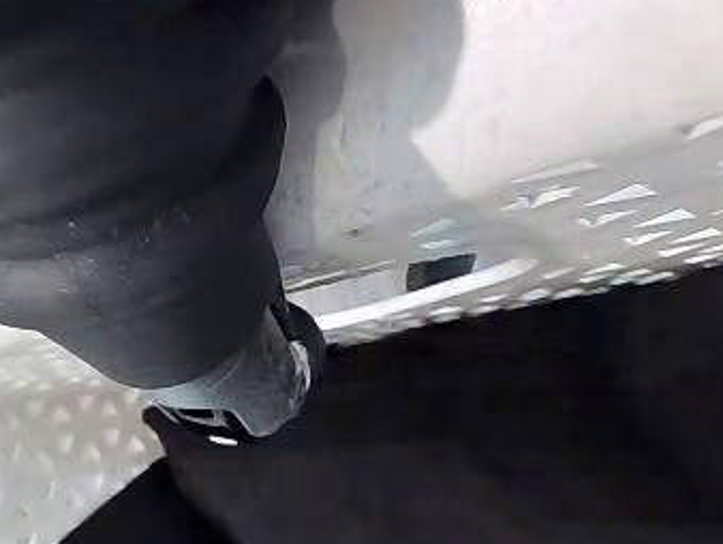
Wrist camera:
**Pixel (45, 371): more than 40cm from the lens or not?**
No

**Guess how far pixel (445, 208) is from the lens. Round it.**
8cm

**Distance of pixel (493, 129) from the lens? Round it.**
7cm

